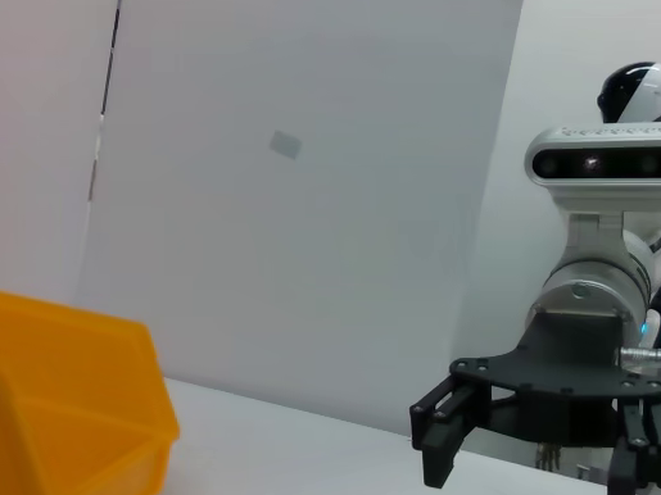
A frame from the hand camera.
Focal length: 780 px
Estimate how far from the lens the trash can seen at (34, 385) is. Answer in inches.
About 18.9 inches.
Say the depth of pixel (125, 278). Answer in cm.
The camera is 82.1 centimetres from pixel (125, 278).
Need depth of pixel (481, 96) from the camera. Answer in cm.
Somewhere near 75.4 centimetres.
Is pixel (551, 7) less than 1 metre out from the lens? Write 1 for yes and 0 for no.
0
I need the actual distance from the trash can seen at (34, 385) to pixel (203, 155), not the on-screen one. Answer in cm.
Just about 37.0 centimetres.
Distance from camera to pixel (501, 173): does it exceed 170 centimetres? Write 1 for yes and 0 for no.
1
